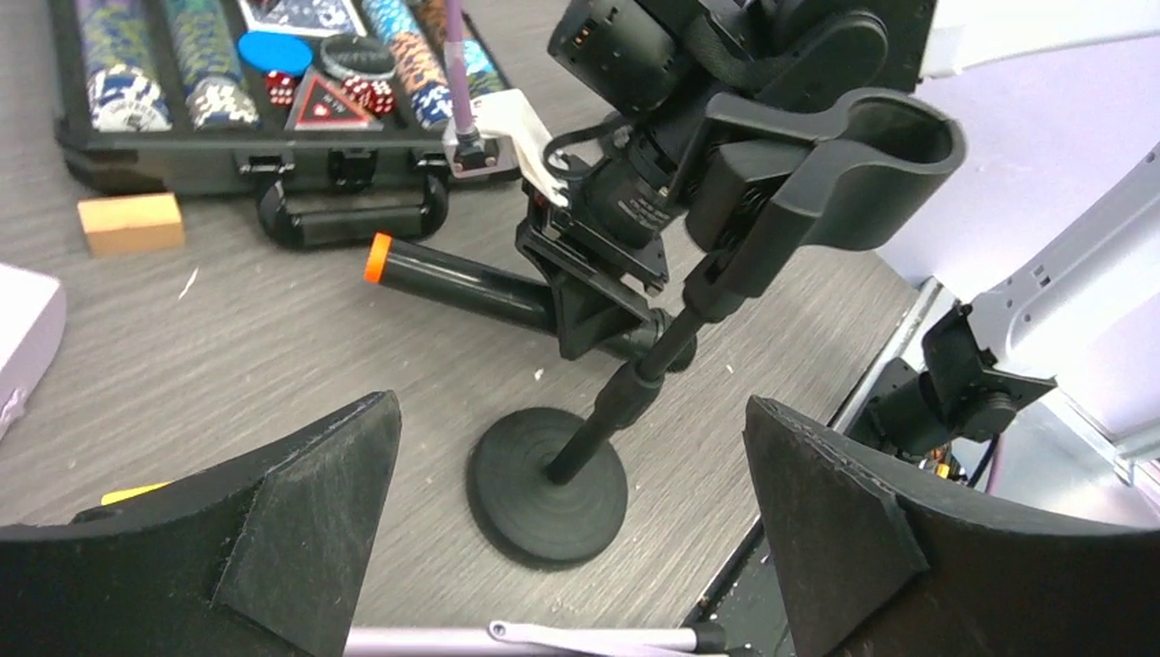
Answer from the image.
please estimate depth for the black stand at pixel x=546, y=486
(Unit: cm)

38 centimetres

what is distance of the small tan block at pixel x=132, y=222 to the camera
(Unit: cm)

36 centimetres

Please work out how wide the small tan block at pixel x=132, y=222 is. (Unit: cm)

3 centimetres

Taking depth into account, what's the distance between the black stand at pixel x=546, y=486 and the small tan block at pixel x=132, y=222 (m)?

0.31 metres

